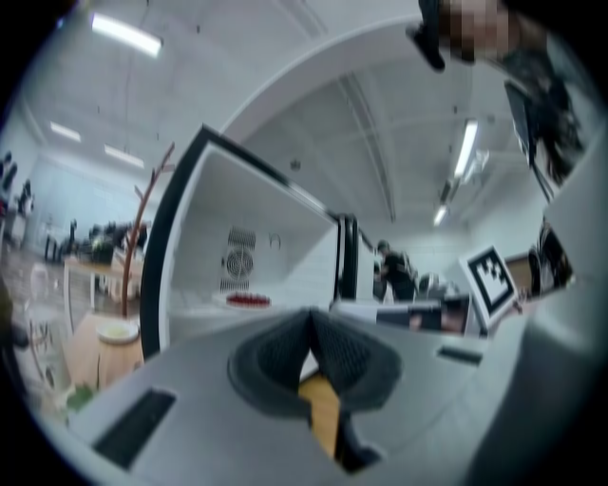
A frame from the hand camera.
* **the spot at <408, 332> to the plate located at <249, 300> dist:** 0.27 metres
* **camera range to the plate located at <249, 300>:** 0.26 metres
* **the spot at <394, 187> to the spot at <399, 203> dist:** 0.92 metres
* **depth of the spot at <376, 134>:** 2.07 metres
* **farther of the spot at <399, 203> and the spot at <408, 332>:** the spot at <399, 203>
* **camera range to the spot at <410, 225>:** 4.74 metres
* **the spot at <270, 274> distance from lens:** 0.47 metres
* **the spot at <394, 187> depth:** 3.38 metres
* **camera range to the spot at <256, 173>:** 0.22 metres
